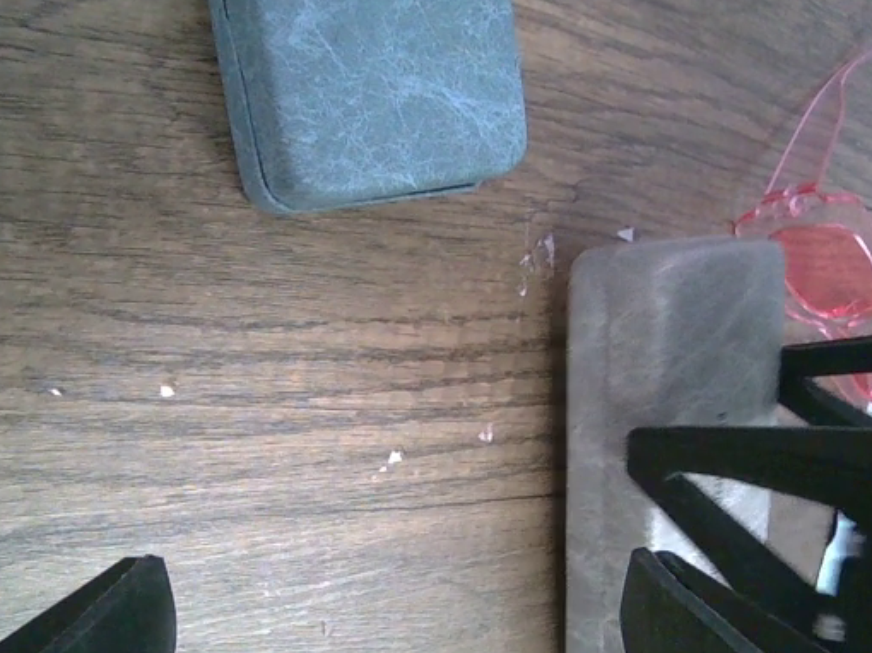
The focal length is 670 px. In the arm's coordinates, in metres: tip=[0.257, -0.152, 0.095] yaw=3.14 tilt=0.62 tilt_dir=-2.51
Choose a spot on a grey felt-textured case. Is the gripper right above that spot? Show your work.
Grey felt-textured case: pixel (366, 45)
Where the gripper would land: (225, 460)
Offset right in the image ~ 0.023 m
Offset up in the image ~ 0.096 m
Image right, in the arm's axes = (cos(yaw), sin(yaw)) = (cos(3.14), sin(3.14)) = (-1.000, 0.002)
Image up, in the arm's axes = (-sin(yaw), cos(yaw)) = (-0.002, -1.000)
Move = offset right * image right + offset up * image up = 0.023 * (-1.000, 0.002) + 0.096 * (-0.002, -1.000) = (-0.023, -0.096) m
New position = tip + move = (0.257, -0.152) + (-0.023, -0.096) = (0.234, -0.248) m
Distance to move = sqrt((-0.023)**2 + (-0.096)**2) = 0.099 m
Lined up (within 0.02 m)? 0.099 >= 0.02, so no
